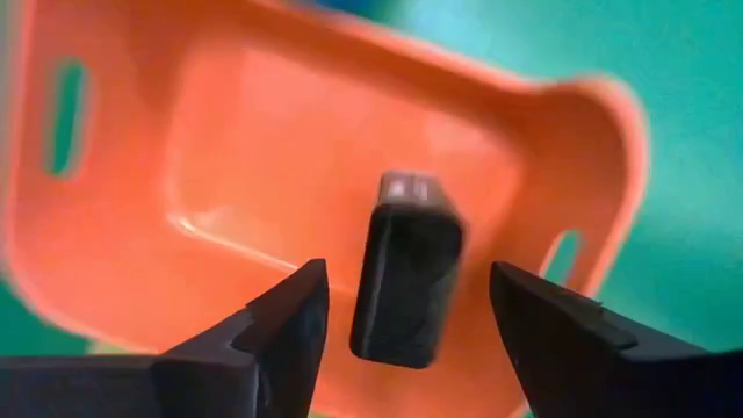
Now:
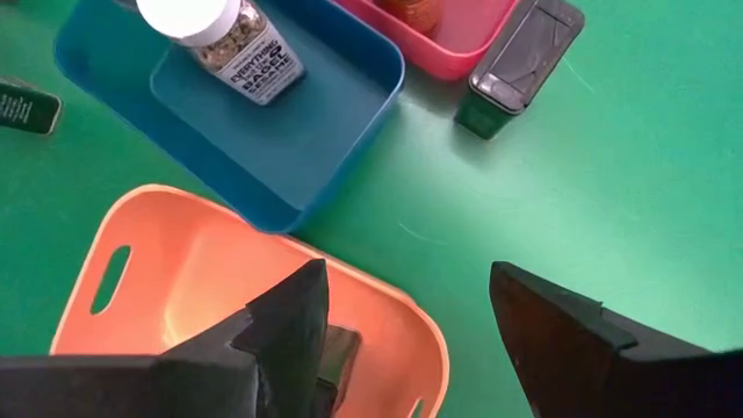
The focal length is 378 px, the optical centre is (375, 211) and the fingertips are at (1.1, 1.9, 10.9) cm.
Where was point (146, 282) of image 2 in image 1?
[126, 134]
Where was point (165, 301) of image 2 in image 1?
[161, 164]
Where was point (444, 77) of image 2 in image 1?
out of view
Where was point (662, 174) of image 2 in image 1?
out of view
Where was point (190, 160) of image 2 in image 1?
out of view
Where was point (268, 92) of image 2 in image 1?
out of view
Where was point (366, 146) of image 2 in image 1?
out of view
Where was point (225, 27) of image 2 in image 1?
out of view
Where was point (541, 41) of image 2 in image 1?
out of view
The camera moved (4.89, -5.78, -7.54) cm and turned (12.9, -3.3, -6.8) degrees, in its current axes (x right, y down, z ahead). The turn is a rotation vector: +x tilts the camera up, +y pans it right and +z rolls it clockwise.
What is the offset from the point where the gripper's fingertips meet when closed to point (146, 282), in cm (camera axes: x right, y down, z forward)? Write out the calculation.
Match in image 1: (126, 134)
Lens distortion: small
Without the rotation = (126, 134) rotated by (-12.9, 3.3, 6.8) degrees = (167, 195)
Shift in y = 195 - 282 = -87 px
Pixels from centre = 195 - 211 = -16 px
Depth = (focal length * move down - pixels from centre * move ahead) / shift = (378 * (-5.78) - (-16) * (-7.54)) / (-87) = (-2184.84 - 120.64) / (-87) = -2305.48 / (-87) = 26.5 cm
Right of the camera ~ -16.3 cm
Down from the camera ~ 5.1 cm
Offset = (right, down, depth) - fingertips = (-16.3, 5.1, 26.5) - (1.1, 1.9, 10.9) = (-17.4, 3.2, 15.6) cm
Between the fingers? no
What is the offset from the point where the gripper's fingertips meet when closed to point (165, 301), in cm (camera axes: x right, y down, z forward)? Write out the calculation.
Match in image 1: (161, 164)
Lens distortion: small
Without the rotation = (161, 164) rotated by (-12.9, 3.3, 6.8) degrees = (193, 227)
Shift in y = 227 - 301 = -74 px
Pixels from centre = 227 - 211 = 16 px
Depth = (focal length * move down - pixels from centre * move ahead) / shift = (378 * (-5.78) - 16 * (-7.54)) / (-74) = (-2184.84 - (-120.64)) / (-74) = -2064.2 / (-74) = 27.9 cm
Right of the camera ~ -15.7 cm
Down from the camera ~ 6.7 cm
Offset = (right, down, depth) - fingertips = (-15.7, 6.7, 27.9) - (1.1, 1.9, 10.9) = (-16.8, 4.8, 17.0) cm
Between the fingers? no
